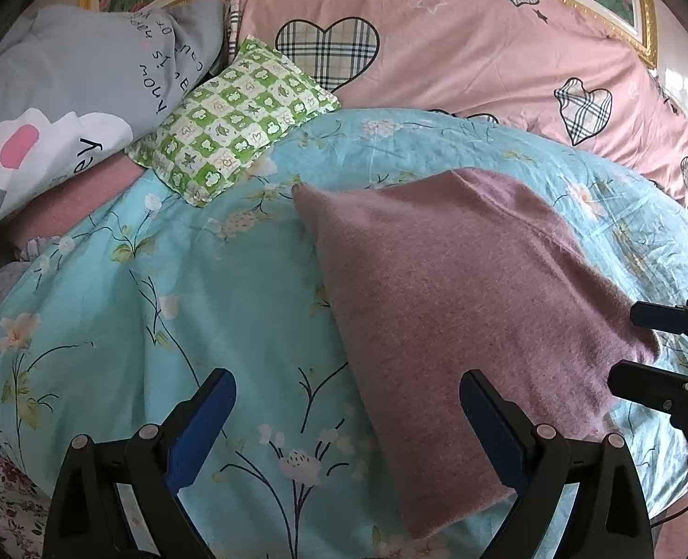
closer to viewer point (447, 190) vs point (432, 155) ... point (447, 190)
closer to viewer point (401, 265) vs point (495, 495) ... point (495, 495)
closer to viewer point (249, 266) vs point (255, 510) ... point (255, 510)
depth of point (257, 501) (centimetres) ... 12.9
3D dist point (495, 495) to point (401, 265) (centimetres) ... 15.8
